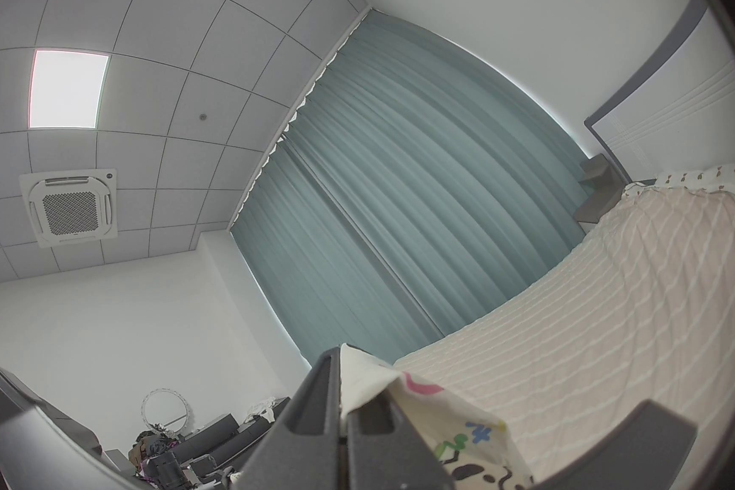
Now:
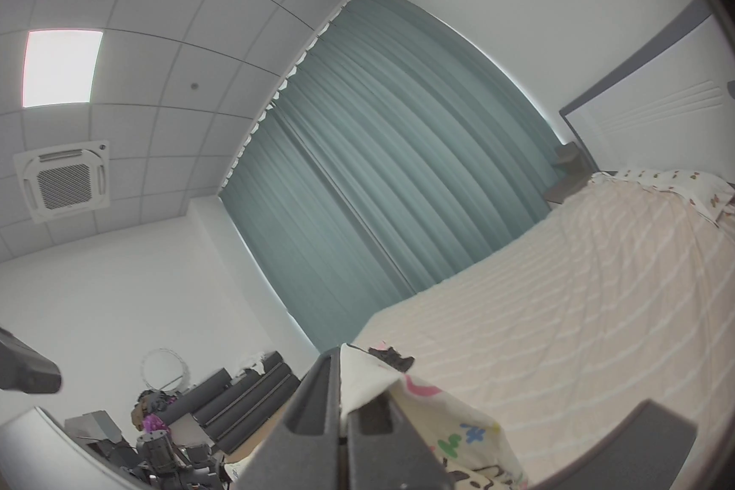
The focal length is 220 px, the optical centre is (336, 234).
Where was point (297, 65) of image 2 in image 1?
[307, 96]
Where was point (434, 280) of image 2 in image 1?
[464, 321]
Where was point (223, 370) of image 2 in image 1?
[230, 416]
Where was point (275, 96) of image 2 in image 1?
[286, 128]
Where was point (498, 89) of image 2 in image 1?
[517, 107]
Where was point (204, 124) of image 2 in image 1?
[214, 157]
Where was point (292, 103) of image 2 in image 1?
[302, 134]
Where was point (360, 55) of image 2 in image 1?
[370, 82]
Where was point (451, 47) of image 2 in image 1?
[463, 67]
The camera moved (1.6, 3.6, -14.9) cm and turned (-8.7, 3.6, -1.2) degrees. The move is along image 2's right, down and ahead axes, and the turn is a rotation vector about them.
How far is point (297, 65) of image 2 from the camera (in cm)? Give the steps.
Match in image 1: (307, 96)
Lens distortion: too large to triangulate
Depth ≈ 198.8 cm
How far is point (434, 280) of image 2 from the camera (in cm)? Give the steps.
Match in image 1: (464, 321)
Lens distortion: too large to triangulate
Depth ≈ 181.7 cm
